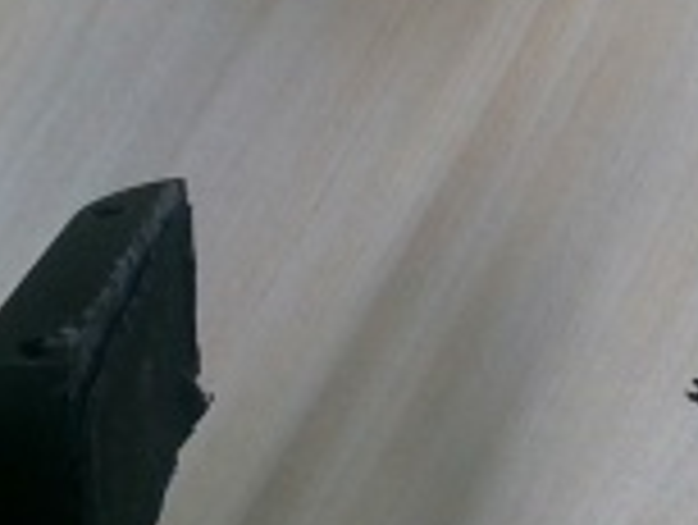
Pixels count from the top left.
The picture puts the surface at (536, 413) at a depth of 175 mm.
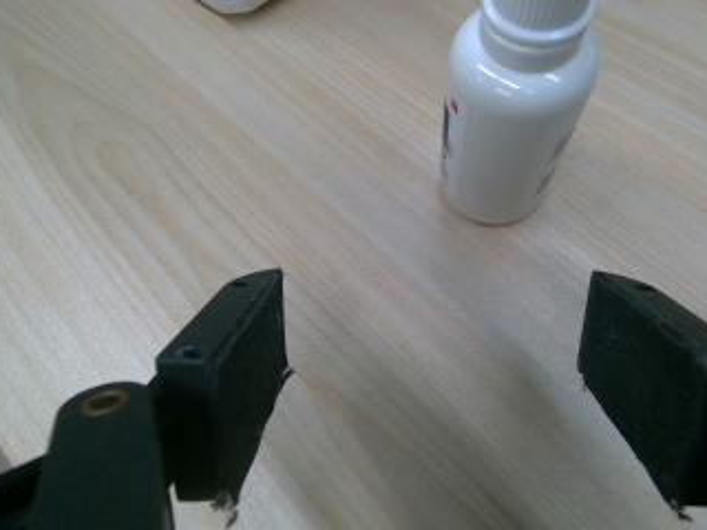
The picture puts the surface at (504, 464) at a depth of 113 mm.
